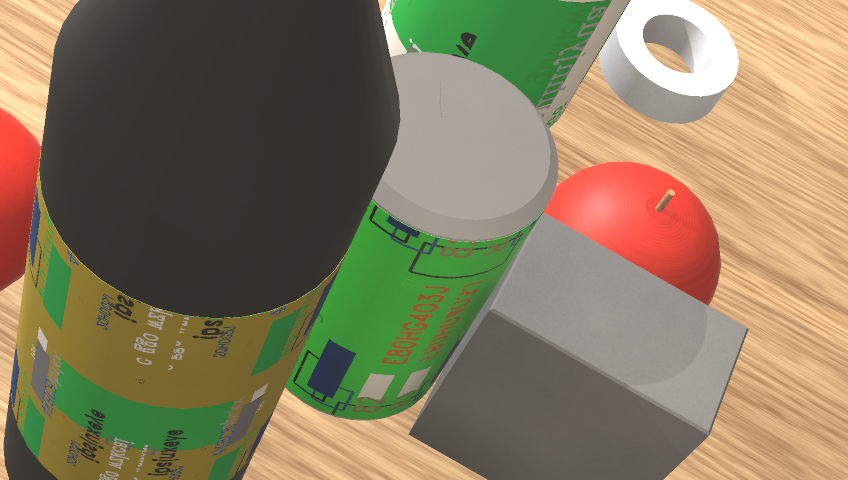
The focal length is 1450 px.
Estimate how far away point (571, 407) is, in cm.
44.2
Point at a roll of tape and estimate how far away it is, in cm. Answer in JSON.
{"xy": [662, 82], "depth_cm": 59.5}
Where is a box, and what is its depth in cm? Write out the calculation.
Location: (581, 369)
Edges: (473, 322), (695, 447)
Span in the image = sqrt((695 - 473)^2 + (447 - 322)^2) = 255 px
Actual span ≈ 7.6 cm
Depth = focal length * actual span / span in the image = 1450 * 7.6 / 255 = 43.2 cm
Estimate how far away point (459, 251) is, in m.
0.40
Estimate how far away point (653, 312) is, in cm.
44.1
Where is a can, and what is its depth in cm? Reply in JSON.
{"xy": [429, 238], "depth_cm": 39.6}
